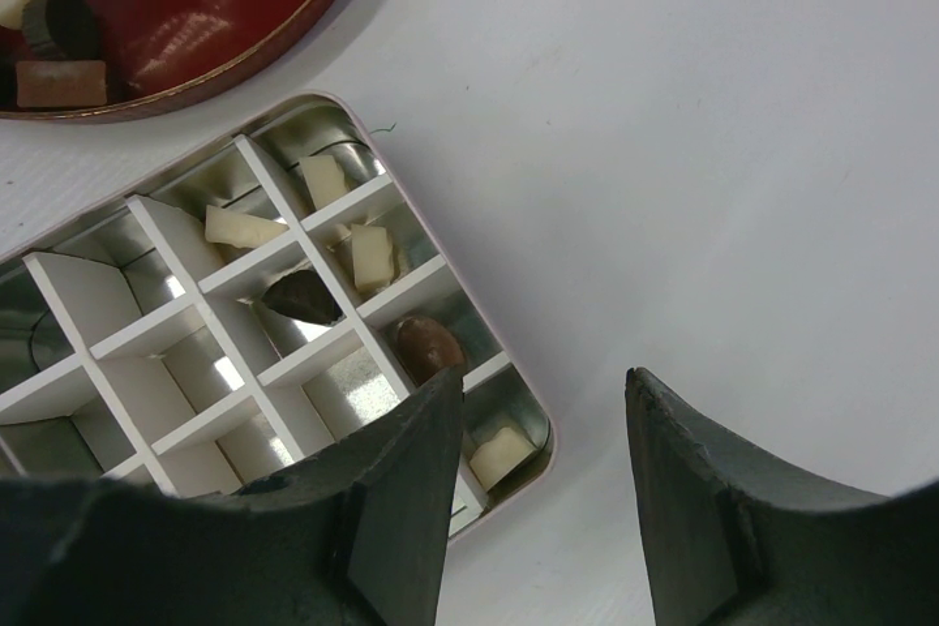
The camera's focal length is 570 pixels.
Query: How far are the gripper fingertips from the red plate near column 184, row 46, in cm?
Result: 25.8
